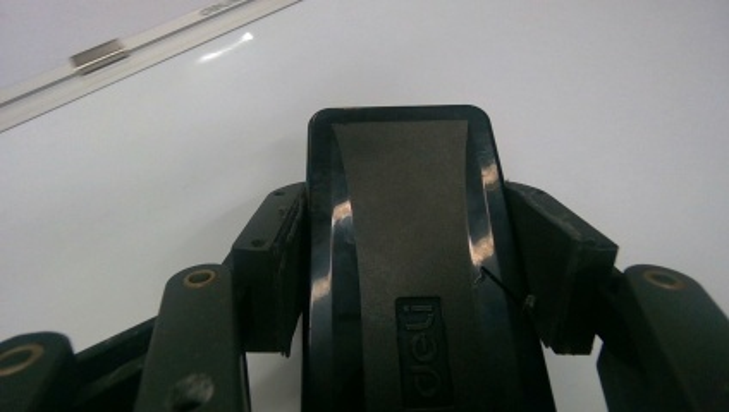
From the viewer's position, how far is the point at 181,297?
0.198 feet

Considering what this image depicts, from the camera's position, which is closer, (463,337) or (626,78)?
(463,337)

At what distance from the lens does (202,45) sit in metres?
0.148

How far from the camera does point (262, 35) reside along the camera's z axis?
0.499 feet

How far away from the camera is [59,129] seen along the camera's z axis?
0.128 metres

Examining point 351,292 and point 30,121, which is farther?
point 30,121

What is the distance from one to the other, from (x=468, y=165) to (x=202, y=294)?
66 mm

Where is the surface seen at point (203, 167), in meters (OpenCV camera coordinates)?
(-0.053, -0.013, 0.123)

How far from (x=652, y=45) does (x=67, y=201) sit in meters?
0.229

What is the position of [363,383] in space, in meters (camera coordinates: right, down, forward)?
(0.000, 0.033, 0.069)

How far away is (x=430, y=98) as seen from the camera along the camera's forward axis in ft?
0.455

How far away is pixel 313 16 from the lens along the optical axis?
0.158 metres

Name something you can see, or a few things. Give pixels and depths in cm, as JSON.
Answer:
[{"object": "whiteboard", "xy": [602, 95], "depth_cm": 14.2}, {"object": "black eraser", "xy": [404, 258], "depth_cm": 8.1}]

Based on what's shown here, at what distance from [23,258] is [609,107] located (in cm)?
20.2

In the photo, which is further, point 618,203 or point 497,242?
point 618,203

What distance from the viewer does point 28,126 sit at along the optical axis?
128 millimetres

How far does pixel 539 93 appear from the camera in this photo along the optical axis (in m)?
0.142

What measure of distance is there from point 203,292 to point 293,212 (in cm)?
2.7
